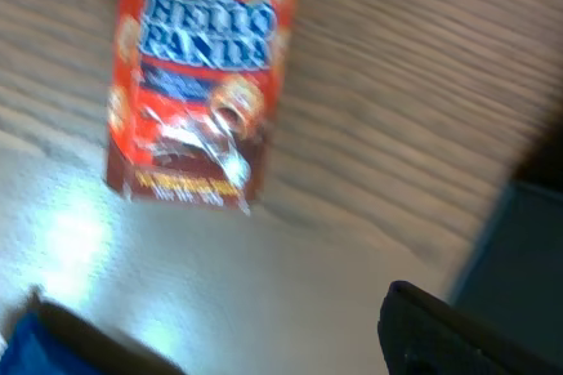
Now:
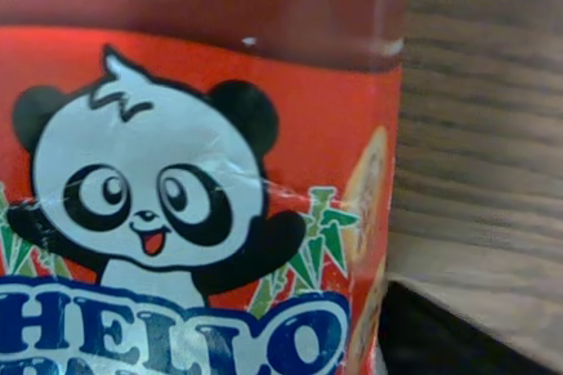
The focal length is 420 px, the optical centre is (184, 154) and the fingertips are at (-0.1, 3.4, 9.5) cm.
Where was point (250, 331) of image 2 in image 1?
[247, 13]
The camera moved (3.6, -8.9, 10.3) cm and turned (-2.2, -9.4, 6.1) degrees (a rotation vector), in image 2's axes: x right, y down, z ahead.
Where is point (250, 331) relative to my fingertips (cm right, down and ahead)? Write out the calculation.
Match in image 1: (247, 13)
Lens distortion: small
Without the rotation = (247, 13) rotated by (2.2, 9.4, -6.1) degrees = (304, -21)
Shift in y = -21 − 331 = -352 px
Pixels from centre = -21 − 154 = -175 px
Depth = (focal length × move down − pixels from centre × move ahead) ÷ shift = (420 × (-8.9) − (-175) × 10.3) ÷ (-352) = (-3738 − (-1802.5)) ÷ (-352) = -1935.5 ÷ (-352) = 5.5 cm
Right of the camera = (x − centre x) × depth ÷ focal length = (250 − 184) × 5.5 ÷ 420 = 0.9 cm
Down from the camera = (y − centre y) × depth ÷ focal length = (331 − 154) × 5.5 ÷ 420 = 2.3 cm
From the fingertips = (right, down, depth) − fingertips = (0.9, 2.3, 5.5) − (-0.1, 3.4, 9.5) = (1.0, -1.1, -4.0) cm
Would closing now pinch that exact spot? no
